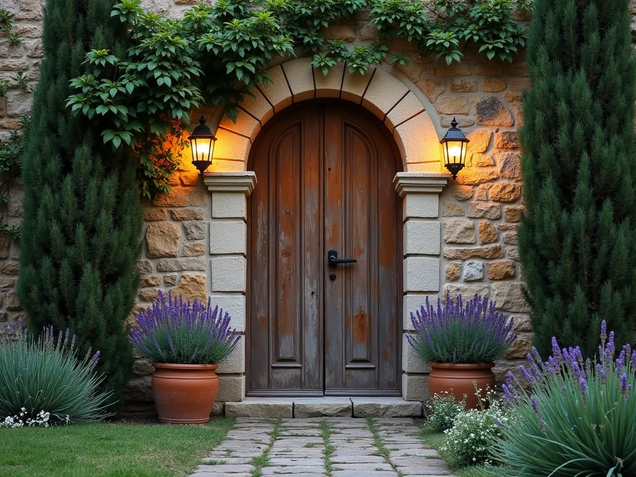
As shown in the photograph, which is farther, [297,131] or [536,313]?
[297,131]

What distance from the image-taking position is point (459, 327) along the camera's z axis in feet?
17.4

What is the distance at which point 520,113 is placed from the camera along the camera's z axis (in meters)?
6.09

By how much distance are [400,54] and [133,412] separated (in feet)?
12.0

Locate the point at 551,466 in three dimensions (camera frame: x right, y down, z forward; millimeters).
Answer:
(959, 936, 2963)

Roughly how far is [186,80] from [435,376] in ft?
9.62

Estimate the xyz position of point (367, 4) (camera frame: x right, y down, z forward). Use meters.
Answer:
(0.41, -1.94, 5.97)

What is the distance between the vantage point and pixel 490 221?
599 centimetres

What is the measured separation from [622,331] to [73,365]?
12.6ft

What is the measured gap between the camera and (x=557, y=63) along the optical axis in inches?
217

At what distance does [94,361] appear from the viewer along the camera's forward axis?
509 centimetres

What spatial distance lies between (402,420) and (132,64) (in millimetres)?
3407

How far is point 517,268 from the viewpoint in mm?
5957

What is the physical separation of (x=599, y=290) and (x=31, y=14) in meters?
5.09

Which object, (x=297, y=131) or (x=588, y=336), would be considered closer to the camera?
(x=588, y=336)

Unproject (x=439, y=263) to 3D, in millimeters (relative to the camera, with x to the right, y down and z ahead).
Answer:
(999, 202, 5941)

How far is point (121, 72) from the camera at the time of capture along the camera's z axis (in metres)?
5.55

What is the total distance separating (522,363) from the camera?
19.3 feet

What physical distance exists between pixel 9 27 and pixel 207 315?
9.87ft

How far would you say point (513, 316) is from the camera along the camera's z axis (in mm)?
5938
